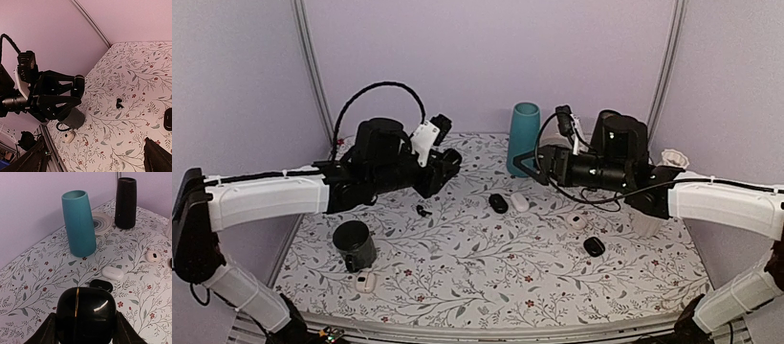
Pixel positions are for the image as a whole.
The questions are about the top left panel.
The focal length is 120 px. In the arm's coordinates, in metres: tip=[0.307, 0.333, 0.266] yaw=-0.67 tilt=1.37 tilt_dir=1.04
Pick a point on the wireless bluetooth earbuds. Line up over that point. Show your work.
Wireless bluetooth earbuds: pixel (119, 103)
Spot straight below the gripper: (155, 171)
Gap right in the image: about -0.062 m
Gap up in the image: about 0.268 m
Image right, in the arm's axes = (cos(yaw), sin(yaw)) = (cos(-0.67), sin(-0.67)) = (0.784, -0.621)
Image up, in the arm's axes = (-sin(yaw), cos(yaw)) = (0.621, 0.784)
Move = gap right * image right + gap up * image up = -0.062 * (0.784, -0.621) + 0.268 * (0.621, 0.784) = (0.118, 0.249) m
Goal = tip + move = (0.307, 0.333) + (0.118, 0.249) = (0.425, 0.582) m
Distance to move = sqrt(0.118^2 + 0.249^2) = 0.276 m
Lined up to begin with (within 0.02 m)? 0.276 >= 0.02, so no
